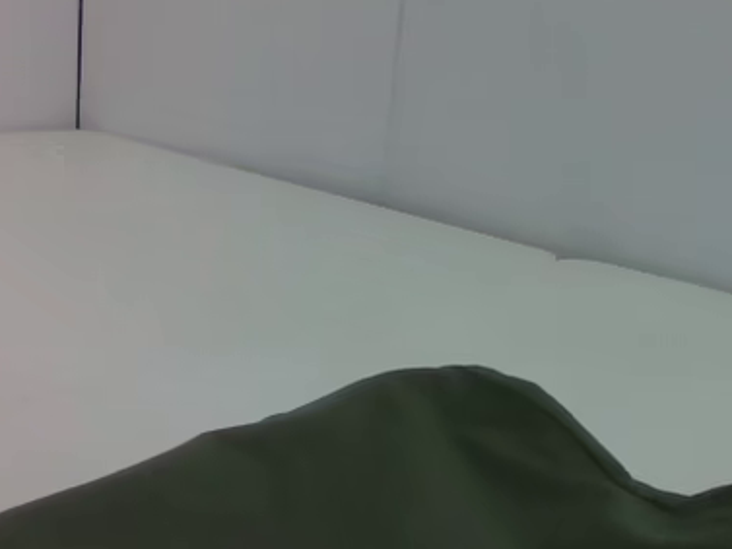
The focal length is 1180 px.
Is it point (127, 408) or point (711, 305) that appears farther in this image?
point (711, 305)

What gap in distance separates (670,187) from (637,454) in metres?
0.390

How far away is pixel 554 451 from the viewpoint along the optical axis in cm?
47.7

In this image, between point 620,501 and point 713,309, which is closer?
point 620,501

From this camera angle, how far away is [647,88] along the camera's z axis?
87.8 centimetres

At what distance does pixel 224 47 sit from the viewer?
3.633ft

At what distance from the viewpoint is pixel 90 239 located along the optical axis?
0.822 metres

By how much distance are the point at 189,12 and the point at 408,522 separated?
30.96 inches

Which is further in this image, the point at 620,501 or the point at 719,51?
the point at 719,51

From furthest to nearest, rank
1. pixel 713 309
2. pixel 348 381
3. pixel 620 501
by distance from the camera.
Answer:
pixel 713 309, pixel 348 381, pixel 620 501

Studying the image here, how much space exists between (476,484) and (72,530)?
152mm

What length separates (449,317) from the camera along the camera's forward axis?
72.8 cm

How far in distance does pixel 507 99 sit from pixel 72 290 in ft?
1.332

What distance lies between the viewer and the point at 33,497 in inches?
17.34

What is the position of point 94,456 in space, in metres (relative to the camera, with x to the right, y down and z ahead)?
(-0.108, 0.073, 0.480)

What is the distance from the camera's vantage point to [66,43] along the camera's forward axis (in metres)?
1.180

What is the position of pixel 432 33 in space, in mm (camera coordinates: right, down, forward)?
(55, -198, 983)

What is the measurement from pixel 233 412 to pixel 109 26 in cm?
72.4

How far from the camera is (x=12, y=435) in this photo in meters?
0.492

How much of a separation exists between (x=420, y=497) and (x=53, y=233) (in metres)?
0.457

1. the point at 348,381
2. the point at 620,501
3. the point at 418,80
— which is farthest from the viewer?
the point at 418,80

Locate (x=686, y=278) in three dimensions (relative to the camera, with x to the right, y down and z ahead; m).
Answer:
(0.242, 0.003, 0.883)

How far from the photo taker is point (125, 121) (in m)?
1.186
